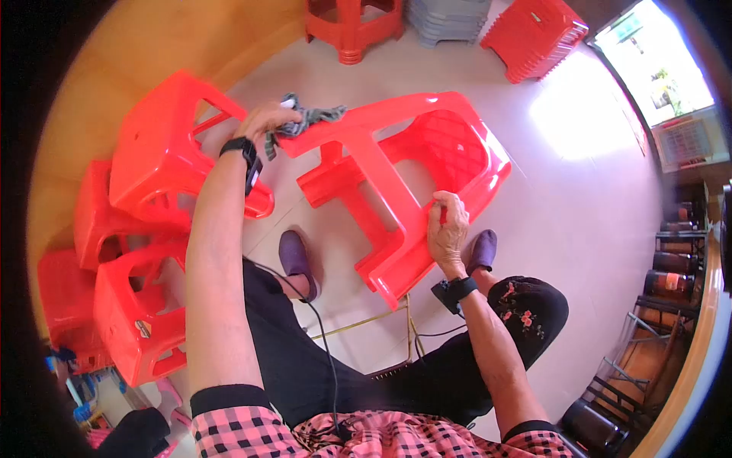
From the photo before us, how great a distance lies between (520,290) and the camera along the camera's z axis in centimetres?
40.1

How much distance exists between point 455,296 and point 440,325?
14.29 inches

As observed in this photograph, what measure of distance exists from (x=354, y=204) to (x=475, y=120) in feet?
1.436

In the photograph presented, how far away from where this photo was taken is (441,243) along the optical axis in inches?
15.27

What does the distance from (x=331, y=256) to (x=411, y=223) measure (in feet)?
1.367

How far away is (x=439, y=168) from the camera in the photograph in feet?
2.518

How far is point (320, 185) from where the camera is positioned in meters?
0.697

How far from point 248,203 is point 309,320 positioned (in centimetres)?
45.0

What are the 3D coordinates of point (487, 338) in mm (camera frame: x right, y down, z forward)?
(164, 158, 322)

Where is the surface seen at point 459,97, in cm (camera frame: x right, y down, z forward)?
(19.8, -36.7, 50.6)

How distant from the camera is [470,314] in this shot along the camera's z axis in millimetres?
356

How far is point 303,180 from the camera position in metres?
0.669

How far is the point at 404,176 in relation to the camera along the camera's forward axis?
0.781 m

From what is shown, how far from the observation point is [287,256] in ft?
2.197

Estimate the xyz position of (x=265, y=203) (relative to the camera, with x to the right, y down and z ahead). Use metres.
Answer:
(-0.395, -0.119, 0.713)

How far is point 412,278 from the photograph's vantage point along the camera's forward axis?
0.414 meters

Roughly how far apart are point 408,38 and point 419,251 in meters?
1.101
